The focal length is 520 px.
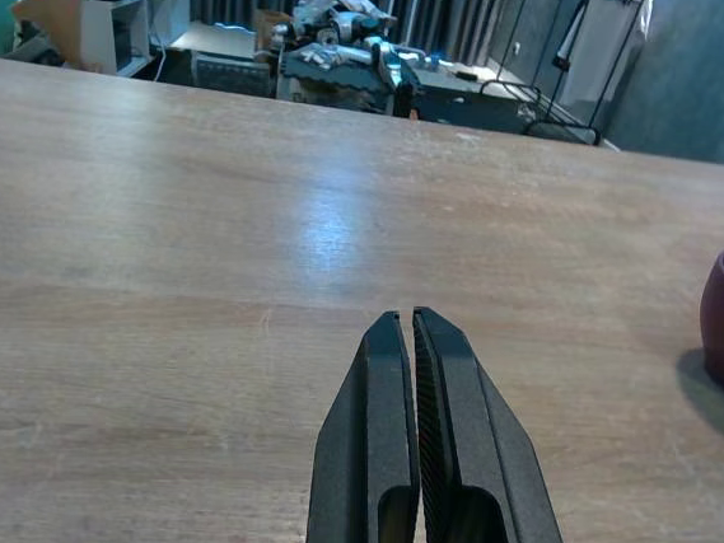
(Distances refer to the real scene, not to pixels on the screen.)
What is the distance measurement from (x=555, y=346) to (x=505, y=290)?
0.183ft

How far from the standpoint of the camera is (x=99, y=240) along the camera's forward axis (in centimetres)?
31.0

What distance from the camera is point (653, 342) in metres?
0.327

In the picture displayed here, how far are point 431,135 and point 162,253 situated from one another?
15.63 inches

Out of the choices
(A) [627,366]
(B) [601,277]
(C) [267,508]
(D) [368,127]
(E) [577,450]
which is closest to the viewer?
(C) [267,508]

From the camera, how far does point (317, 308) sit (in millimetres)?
294

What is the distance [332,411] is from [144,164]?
1.270 ft

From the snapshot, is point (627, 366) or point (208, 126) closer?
point (627, 366)

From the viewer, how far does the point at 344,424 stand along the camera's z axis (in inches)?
3.08

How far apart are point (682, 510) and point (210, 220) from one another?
0.308 meters

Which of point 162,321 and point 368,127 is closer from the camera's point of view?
point 162,321

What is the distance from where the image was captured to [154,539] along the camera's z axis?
0.565 feet

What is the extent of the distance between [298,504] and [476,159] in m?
0.460

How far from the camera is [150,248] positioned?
1.029 feet

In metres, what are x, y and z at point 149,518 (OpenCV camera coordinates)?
(-0.074, 0.086, 0.178)

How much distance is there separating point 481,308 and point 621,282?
5.29 inches

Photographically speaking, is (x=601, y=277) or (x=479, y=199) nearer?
(x=601, y=277)

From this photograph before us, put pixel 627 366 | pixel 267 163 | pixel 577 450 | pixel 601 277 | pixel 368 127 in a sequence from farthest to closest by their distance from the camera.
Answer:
1. pixel 368 127
2. pixel 267 163
3. pixel 601 277
4. pixel 627 366
5. pixel 577 450

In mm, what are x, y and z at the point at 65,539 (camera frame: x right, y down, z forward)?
(-97, 88, 167)

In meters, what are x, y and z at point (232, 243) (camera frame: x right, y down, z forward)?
(-0.085, -0.018, 0.334)

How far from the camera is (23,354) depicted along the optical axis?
0.745ft

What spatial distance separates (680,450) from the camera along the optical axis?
0.826 feet

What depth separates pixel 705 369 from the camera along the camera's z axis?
0.312 metres
